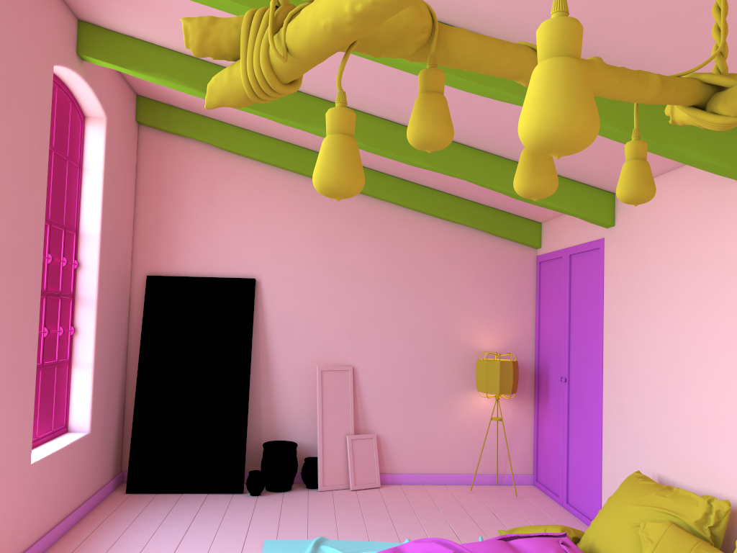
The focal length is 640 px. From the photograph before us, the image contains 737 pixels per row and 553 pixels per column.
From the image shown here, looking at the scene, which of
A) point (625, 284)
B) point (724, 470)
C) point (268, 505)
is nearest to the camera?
point (724, 470)

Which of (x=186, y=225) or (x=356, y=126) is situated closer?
(x=356, y=126)

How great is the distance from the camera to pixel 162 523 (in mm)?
5476

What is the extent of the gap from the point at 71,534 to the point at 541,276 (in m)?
5.22

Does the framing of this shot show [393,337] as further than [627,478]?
Yes

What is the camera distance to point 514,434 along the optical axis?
7159mm

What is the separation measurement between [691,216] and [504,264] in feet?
9.82

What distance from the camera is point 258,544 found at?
16.5ft

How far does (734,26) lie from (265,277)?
512cm

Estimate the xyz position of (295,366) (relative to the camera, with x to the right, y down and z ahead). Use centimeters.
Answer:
(-80, 90, 698)

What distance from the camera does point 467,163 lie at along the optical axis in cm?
534

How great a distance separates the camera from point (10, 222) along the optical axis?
4087mm

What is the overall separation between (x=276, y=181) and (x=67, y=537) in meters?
3.97

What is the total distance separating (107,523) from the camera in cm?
544

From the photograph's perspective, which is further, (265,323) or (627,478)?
(265,323)

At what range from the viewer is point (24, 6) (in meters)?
4.18

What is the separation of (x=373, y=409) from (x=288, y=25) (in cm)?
610

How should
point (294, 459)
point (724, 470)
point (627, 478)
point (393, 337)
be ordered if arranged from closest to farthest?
point (724, 470) < point (627, 478) < point (294, 459) < point (393, 337)

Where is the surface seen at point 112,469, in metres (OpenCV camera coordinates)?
(-2.58, 1.87, 6.44)

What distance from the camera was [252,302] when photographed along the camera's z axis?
6863mm

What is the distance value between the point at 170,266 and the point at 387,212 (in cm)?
245

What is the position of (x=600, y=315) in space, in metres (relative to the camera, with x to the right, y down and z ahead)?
(2.05, 0.27, 5.63)

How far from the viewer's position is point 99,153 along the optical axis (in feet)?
19.3
